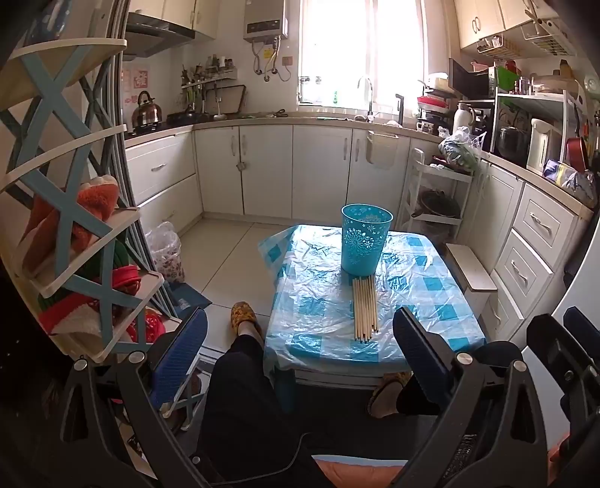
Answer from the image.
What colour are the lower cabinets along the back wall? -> White
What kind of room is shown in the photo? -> A kitchen
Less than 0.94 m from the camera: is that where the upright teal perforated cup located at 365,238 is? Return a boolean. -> true
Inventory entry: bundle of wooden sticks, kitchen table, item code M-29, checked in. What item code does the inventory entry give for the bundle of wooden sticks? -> M-29
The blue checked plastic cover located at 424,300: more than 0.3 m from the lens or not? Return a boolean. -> true
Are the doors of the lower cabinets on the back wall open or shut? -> Shut
